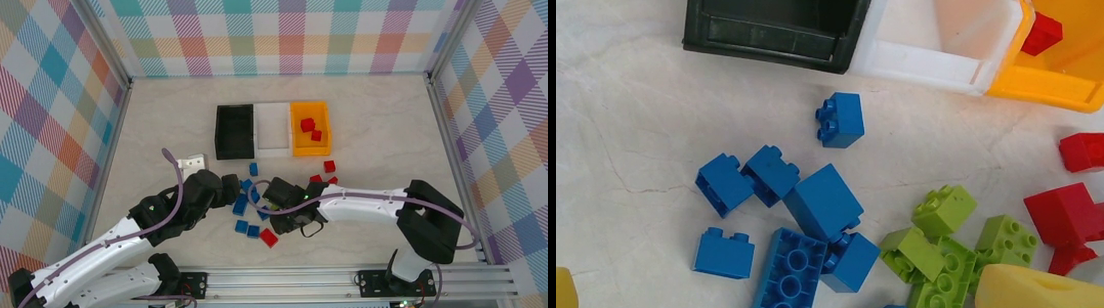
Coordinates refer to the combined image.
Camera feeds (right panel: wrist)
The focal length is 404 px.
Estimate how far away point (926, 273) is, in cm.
25.4
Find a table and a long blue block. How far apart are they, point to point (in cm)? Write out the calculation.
Table: pixel (575, 94), depth ~ 26.8 cm
Long blue block: pixel (788, 287), depth ~ 24.2 cm
Difference in the image plane ~ 18.5 cm
Depth difference = 26.8 - 24.2 = 2.6 cm
Total distance = sqrt(difference in the image plane**2 + depth difference**2) = sqrt(18.5**2 + 2.6**2) = 18.7 cm
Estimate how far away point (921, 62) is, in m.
0.305
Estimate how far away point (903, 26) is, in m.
0.366
